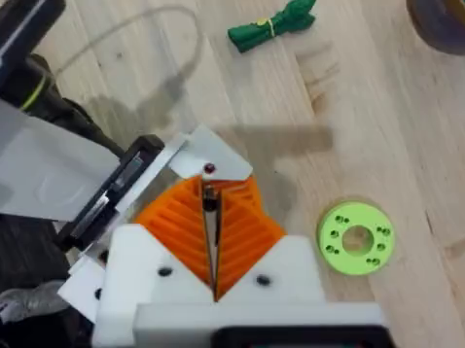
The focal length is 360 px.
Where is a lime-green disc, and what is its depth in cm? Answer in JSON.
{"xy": [353, 223], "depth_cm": 42.4}
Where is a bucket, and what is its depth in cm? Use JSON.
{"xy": [453, 30], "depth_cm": 35.8}
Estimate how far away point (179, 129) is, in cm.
43.9
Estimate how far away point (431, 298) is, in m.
0.451
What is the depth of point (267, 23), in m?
0.403
